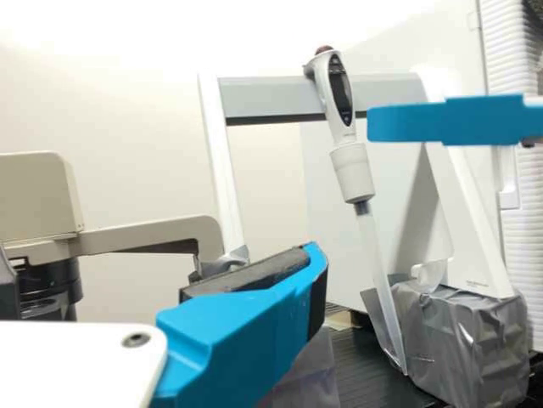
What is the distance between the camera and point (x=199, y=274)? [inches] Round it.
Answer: 14 inches
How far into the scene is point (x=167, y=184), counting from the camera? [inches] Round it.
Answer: 44 inches
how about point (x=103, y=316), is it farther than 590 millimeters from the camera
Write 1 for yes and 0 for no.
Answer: 1
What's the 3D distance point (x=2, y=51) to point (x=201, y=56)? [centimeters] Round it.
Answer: 53 centimeters
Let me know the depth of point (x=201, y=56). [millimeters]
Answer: 1149 millimeters
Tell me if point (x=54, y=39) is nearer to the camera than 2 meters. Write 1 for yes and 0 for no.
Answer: 1
